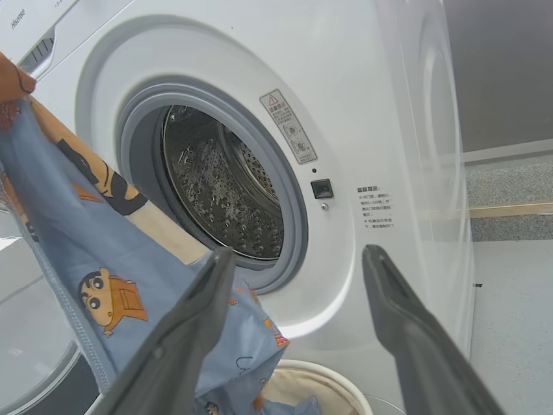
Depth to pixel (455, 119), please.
55.7 centimeters
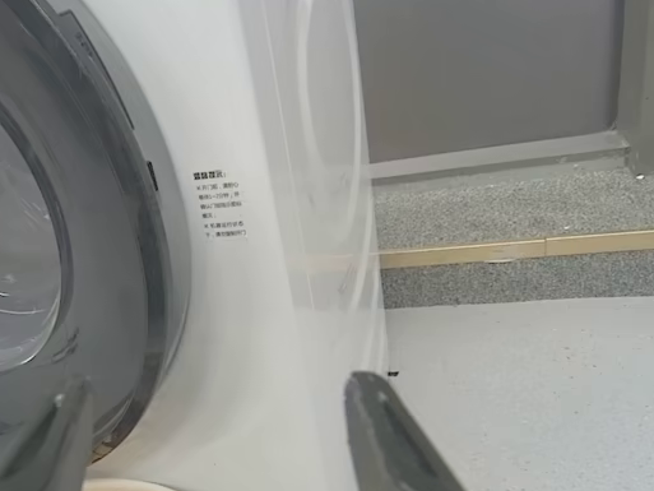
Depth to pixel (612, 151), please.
131.7 centimeters
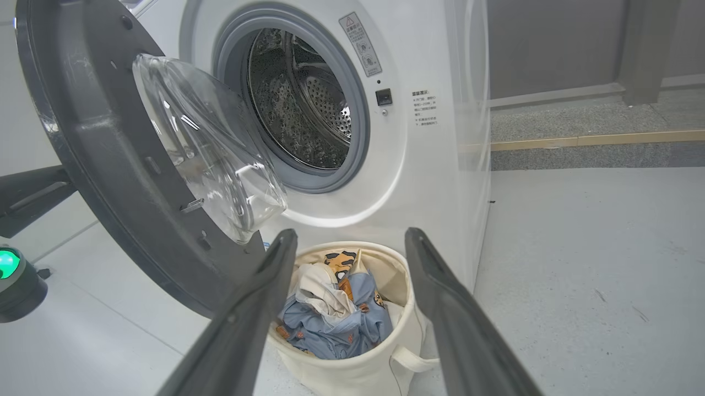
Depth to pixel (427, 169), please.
41.9 centimeters
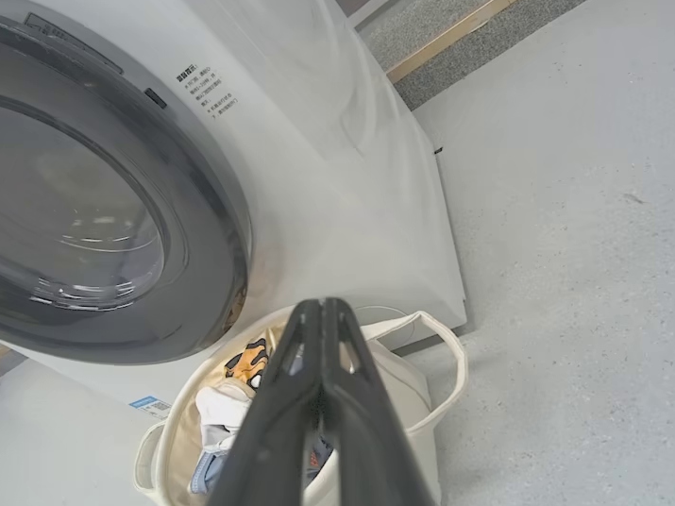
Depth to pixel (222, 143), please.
43.0 centimeters
